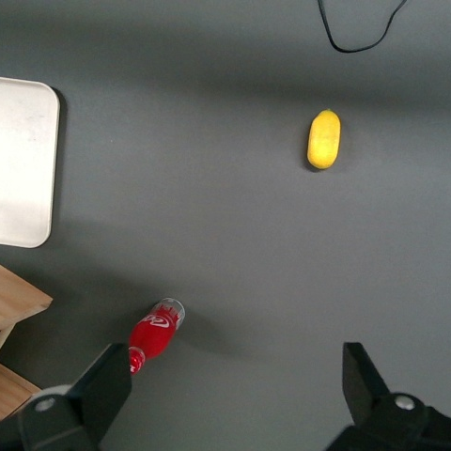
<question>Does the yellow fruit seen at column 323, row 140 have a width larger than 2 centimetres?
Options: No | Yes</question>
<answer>Yes</answer>
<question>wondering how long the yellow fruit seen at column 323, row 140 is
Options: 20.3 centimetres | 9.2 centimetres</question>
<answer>9.2 centimetres</answer>
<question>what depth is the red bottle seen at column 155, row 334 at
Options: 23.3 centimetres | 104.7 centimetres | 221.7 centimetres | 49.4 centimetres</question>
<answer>49.4 centimetres</answer>
